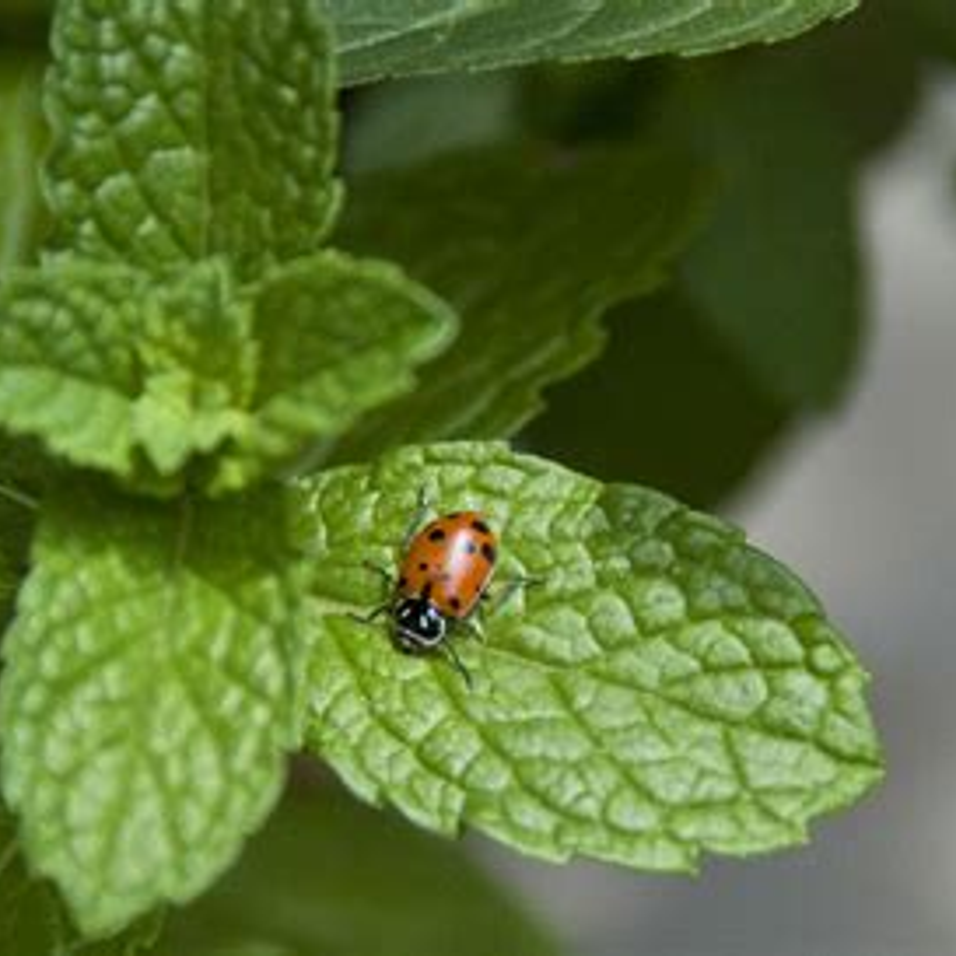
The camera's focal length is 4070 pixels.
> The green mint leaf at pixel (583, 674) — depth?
190 mm from the camera.
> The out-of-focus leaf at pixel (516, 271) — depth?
218 mm from the camera.
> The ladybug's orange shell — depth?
188 mm from the camera.
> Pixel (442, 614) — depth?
190 mm from the camera.
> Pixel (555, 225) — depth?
221 mm from the camera.
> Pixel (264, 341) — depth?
186 mm from the camera.
